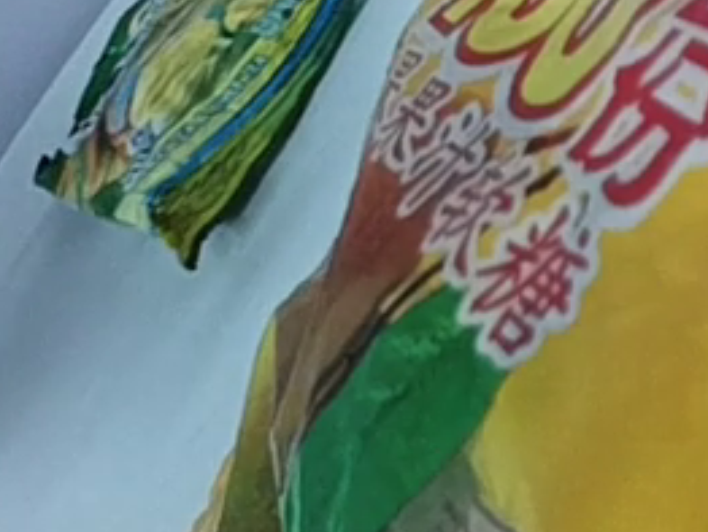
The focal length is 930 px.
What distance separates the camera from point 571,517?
0.183 ft

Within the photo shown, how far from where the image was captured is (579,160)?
2.74 inches

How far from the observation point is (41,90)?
53.0cm

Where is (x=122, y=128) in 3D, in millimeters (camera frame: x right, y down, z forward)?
(-94, -56, 366)

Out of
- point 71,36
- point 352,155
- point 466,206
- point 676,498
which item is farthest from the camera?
point 71,36

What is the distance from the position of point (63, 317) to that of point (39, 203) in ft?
0.295

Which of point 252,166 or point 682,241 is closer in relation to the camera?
point 682,241

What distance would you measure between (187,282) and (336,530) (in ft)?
0.958

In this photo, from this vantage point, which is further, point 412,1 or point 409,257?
point 412,1

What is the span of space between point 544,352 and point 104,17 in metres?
0.499

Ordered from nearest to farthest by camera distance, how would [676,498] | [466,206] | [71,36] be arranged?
[676,498], [466,206], [71,36]

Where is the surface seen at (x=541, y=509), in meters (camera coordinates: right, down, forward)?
(0.012, 0.016, 0.057)

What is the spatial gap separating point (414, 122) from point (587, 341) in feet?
0.119

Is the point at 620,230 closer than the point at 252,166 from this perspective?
Yes

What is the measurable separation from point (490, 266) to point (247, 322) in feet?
0.839

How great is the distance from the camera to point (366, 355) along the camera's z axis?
0.242 feet

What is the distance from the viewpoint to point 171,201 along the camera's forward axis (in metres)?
0.329

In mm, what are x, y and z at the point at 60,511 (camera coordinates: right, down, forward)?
(-118, 98, 352)

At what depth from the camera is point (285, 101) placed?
34.1 centimetres

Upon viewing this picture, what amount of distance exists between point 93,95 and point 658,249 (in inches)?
16.19

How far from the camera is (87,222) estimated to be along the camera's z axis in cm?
42.4

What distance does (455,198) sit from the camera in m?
0.077

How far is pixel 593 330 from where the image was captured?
0.199ft
